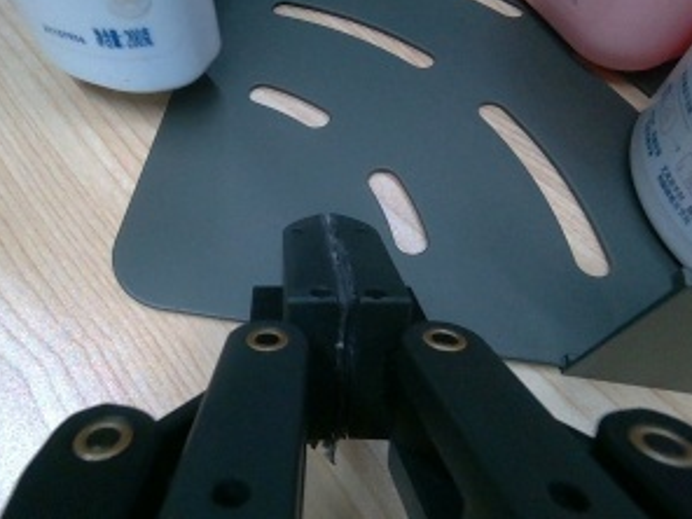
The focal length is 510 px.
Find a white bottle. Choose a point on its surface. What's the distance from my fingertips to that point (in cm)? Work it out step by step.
Where the fingertips would meet: at (314, 277), depth ≈ 11.2 cm
White bottle: at (120, 17), depth ≈ 11.4 cm
Forward = object depth − fingertip depth = 11.4 − 11.2 = 0.2 cm
Right of the fingertips ≈ -4.4 cm
Down from the fingertips ≈ -5.8 cm
Straight-line distance = √(forward² + right² + down²) = √(0.2² + (-4.4)² + (-5.8)²) = 7.3 cm
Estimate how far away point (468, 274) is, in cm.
11.5
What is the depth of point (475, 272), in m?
0.116
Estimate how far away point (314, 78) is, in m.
0.150
